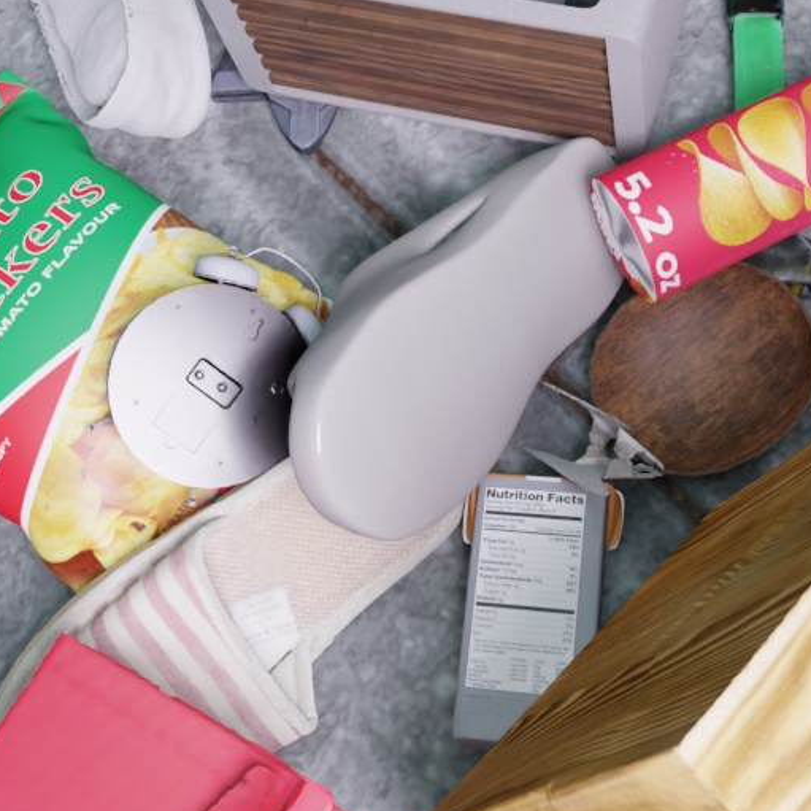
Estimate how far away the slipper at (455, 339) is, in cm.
70.3
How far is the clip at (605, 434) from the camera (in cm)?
69.0
